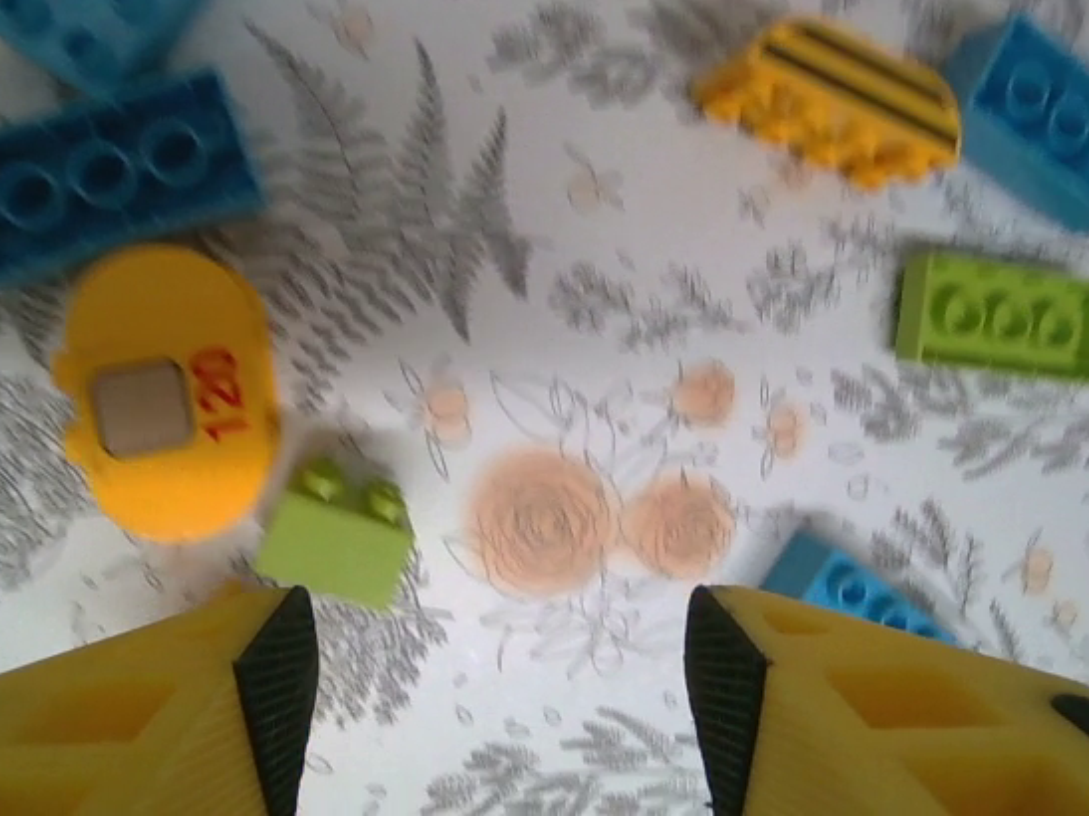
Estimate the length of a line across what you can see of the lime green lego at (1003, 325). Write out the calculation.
True size ≈ 3.1 cm
Opposite edges: (998, 369), (1011, 265)
Size in the image = √((1011 − 998)² + (369 − 265)²) = 105 px
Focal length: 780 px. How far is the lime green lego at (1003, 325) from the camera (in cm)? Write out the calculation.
Depth = focal length × true size ÷ size in the image = 780 × 3.1 ÷ 105 = 23.0 cm
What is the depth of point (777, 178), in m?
0.221
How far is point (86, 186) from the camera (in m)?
0.170
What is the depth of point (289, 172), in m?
0.198
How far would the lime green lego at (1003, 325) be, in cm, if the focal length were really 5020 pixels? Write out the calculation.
Depth = focal length × true size ÷ size in the image = 5020 × 3.1 ÷ 105 = 148.2 cm
